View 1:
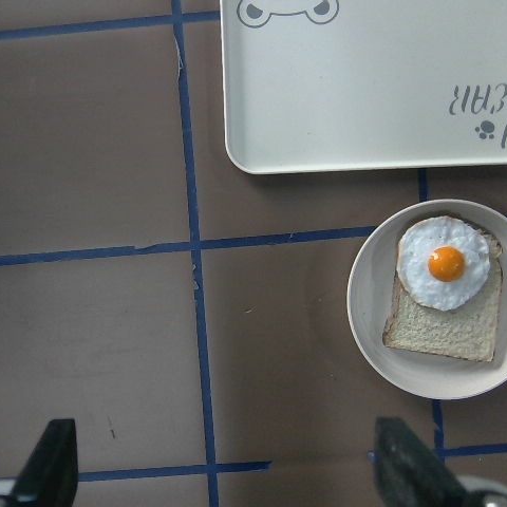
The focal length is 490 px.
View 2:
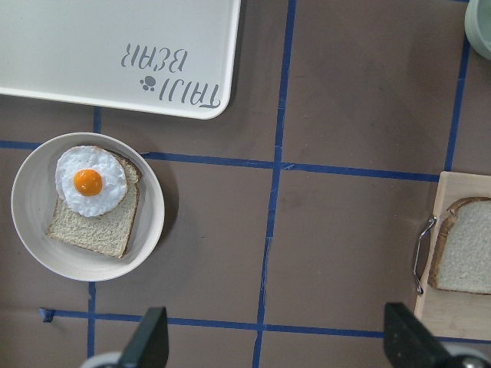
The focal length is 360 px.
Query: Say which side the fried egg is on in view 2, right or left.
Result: Left
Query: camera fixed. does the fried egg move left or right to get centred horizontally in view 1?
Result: Left
